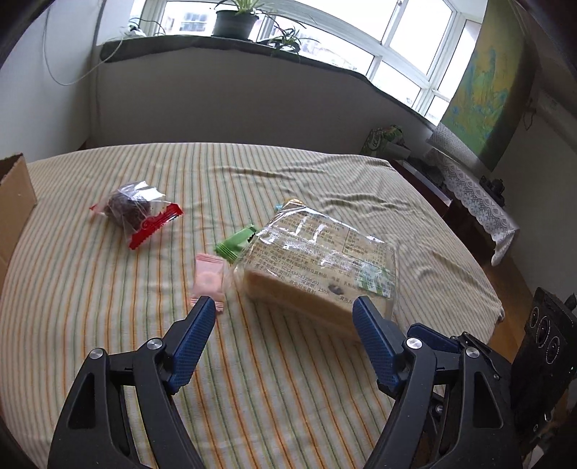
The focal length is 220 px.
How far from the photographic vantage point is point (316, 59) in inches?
21.37

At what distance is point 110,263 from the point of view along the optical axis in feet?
0.418

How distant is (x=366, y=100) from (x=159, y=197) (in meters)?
0.863

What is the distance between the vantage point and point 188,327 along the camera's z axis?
3.28 inches

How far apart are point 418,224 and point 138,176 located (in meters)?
0.396

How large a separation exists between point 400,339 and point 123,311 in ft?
0.503

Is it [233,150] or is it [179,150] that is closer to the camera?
[179,150]

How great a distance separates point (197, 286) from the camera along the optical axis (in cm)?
13.7

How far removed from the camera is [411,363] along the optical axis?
6.2 centimetres

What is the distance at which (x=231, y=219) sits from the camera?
0.198 m

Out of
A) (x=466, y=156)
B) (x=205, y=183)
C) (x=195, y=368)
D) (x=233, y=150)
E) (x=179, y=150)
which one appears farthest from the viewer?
(x=466, y=156)

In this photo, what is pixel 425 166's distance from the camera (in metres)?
0.964

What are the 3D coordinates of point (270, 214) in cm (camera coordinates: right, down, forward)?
(-1.4, -2.5, 21.8)

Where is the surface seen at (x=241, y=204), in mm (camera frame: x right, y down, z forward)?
(-43, -35, 215)

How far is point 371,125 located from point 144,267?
0.963 metres

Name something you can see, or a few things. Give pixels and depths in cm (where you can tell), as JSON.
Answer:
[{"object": "lace cloth", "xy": [475, 201]}, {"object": "cardboard box", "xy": [14, 201]}, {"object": "green sachet", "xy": [236, 243], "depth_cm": 17.5}, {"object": "pink sachet", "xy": [207, 279], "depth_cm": 14.4}, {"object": "dark cake", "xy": [135, 211], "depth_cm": 14.2}, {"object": "bed", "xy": [108, 288], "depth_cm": 11.4}]

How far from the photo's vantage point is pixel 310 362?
127 mm

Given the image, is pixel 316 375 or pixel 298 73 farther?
pixel 298 73
